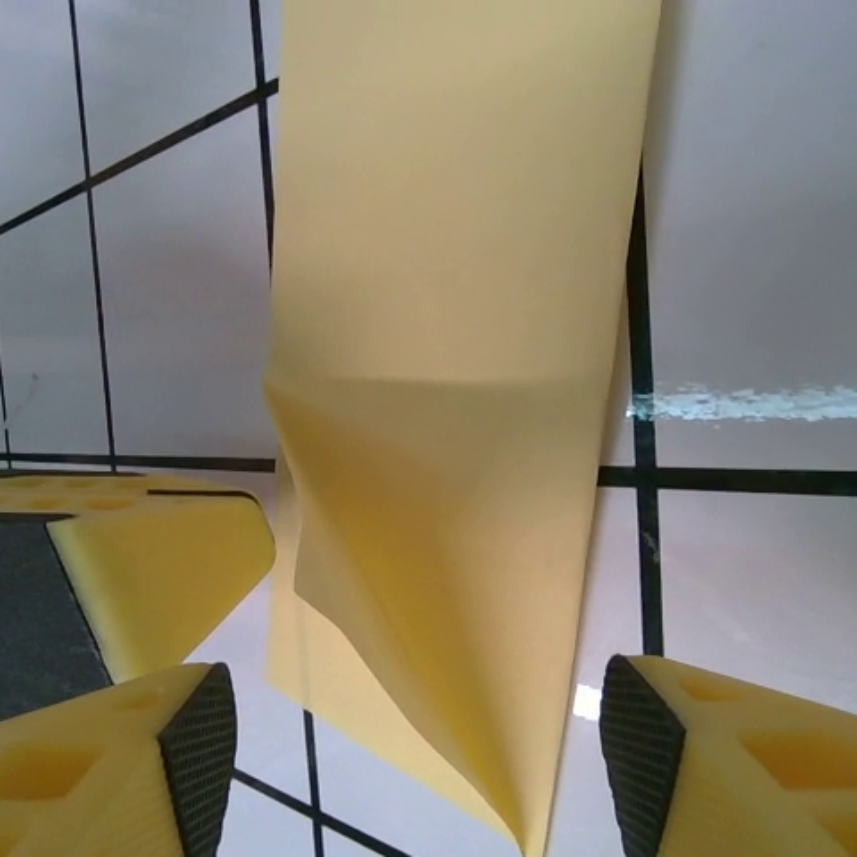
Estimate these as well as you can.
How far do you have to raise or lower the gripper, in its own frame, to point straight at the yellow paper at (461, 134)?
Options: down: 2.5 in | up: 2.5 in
up: 2.5 in
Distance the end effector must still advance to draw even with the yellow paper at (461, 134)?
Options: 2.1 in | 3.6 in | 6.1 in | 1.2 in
3.6 in
